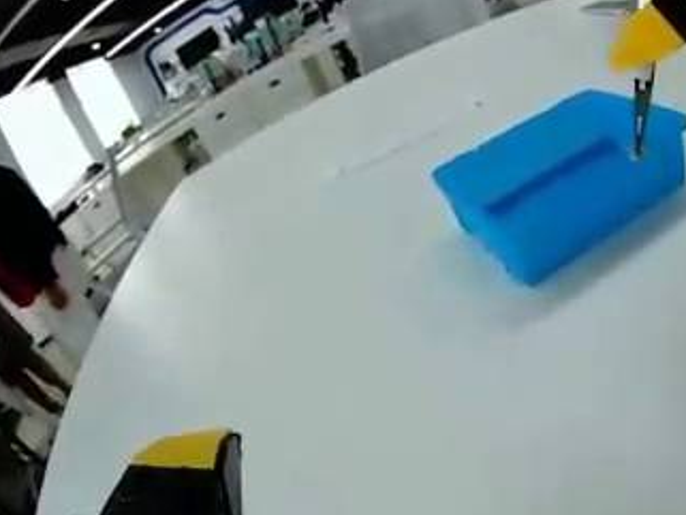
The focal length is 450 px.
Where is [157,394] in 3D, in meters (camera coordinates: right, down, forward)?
(-0.200, 0.139, 0.428)

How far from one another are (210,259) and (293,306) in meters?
0.247

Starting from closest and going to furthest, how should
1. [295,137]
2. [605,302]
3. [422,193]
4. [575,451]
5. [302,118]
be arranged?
[575,451] → [605,302] → [422,193] → [295,137] → [302,118]

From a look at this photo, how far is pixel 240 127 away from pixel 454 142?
235.0 cm

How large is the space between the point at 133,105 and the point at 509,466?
20.097ft

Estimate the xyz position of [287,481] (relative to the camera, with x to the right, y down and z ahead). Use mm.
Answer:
(-44, 143, 267)

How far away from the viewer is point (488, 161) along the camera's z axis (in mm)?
346

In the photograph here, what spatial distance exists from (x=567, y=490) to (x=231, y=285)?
41.9cm

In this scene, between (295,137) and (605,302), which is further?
(295,137)

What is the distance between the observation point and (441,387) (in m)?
0.260

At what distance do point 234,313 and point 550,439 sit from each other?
344 millimetres

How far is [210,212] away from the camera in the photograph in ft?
2.567

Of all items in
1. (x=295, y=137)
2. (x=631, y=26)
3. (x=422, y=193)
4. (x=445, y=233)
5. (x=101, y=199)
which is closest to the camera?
(x=631, y=26)

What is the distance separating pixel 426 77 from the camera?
78.6 cm

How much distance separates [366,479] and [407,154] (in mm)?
406

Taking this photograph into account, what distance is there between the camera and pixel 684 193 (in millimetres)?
257

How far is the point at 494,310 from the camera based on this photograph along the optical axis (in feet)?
0.927

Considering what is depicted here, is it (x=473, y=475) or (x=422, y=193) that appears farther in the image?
(x=422, y=193)

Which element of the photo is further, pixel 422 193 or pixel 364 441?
pixel 422 193

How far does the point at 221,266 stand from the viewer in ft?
1.886

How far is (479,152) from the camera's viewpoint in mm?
343

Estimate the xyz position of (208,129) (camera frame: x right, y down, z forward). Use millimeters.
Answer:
(-866, -748, 2634)

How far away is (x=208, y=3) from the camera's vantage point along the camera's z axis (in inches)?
188.72
